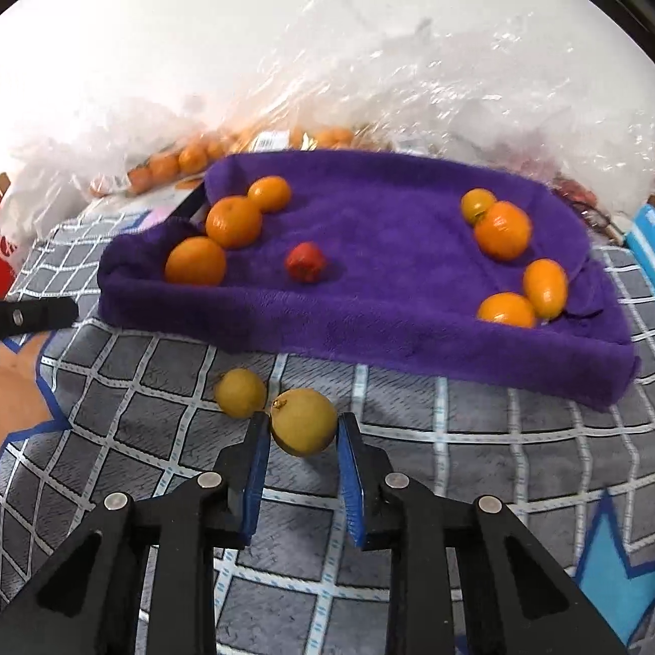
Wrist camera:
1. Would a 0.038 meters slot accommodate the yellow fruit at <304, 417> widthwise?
Yes
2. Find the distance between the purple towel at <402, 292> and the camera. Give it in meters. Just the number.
0.179
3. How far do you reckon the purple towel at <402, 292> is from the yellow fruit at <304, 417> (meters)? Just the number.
0.111
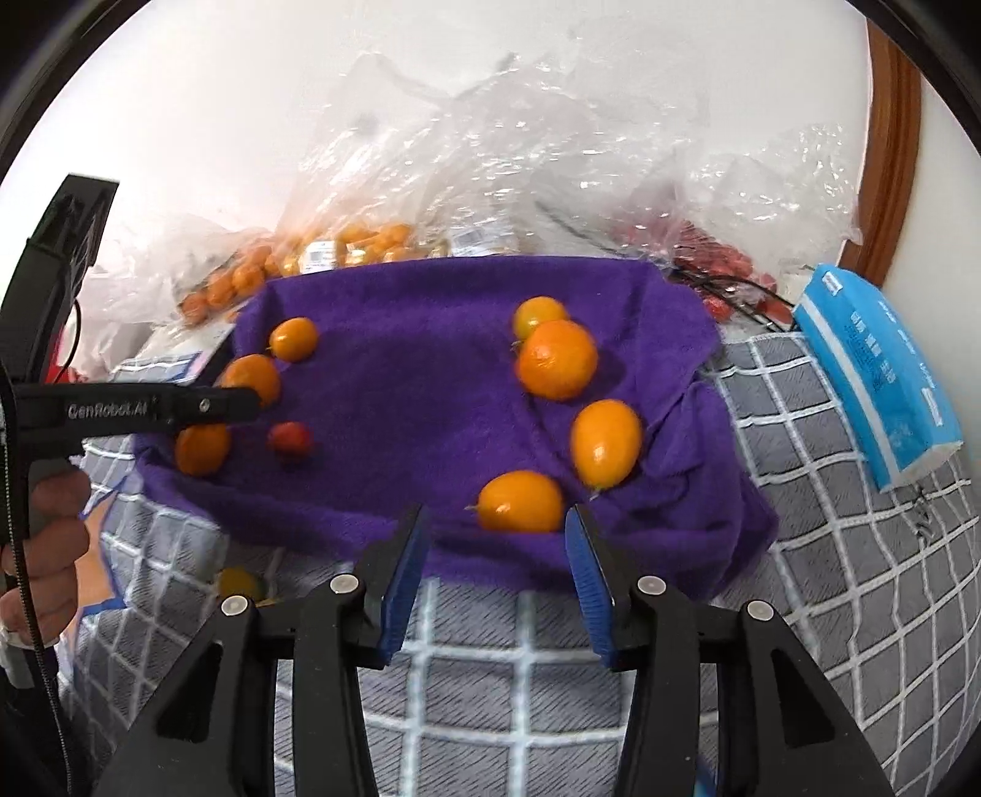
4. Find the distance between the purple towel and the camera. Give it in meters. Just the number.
0.218
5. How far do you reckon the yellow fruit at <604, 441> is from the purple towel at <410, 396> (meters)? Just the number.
0.116
